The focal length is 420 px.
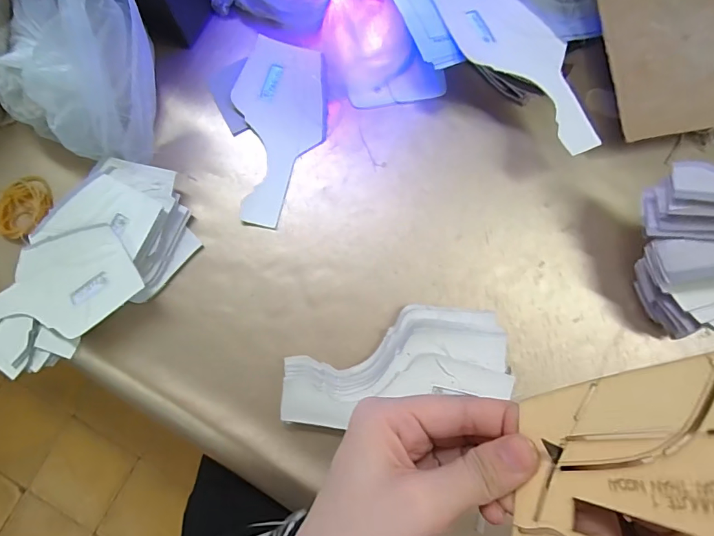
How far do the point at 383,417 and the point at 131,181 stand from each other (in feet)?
0.903

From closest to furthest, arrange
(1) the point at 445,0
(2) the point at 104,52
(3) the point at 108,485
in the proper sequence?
(2) the point at 104,52
(1) the point at 445,0
(3) the point at 108,485

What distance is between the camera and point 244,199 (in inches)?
14.26

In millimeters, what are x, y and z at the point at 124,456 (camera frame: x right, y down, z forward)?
(-547, 442, 955)

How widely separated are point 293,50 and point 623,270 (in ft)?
1.116

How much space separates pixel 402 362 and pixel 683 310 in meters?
0.205

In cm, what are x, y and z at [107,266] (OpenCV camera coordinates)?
(-19.5, -0.1, 31.5)

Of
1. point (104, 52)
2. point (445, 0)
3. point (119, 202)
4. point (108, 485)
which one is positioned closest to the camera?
point (104, 52)

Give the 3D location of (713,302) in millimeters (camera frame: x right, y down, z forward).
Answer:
(251, 24, 324)

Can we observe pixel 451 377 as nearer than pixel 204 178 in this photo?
Yes

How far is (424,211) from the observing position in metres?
0.370

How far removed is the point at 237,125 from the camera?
0.367 metres

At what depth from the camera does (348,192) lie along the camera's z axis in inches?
14.45

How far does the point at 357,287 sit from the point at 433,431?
18.0 cm

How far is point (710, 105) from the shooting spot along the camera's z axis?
0.357 m

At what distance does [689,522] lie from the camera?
13.6 centimetres

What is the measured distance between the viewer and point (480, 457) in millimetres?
181

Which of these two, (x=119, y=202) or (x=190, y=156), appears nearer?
(x=119, y=202)

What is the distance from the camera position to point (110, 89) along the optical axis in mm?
293

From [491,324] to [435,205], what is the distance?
0.356 ft

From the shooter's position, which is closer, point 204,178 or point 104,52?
point 104,52

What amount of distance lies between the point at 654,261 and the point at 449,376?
171mm

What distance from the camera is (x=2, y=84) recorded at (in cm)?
30.1
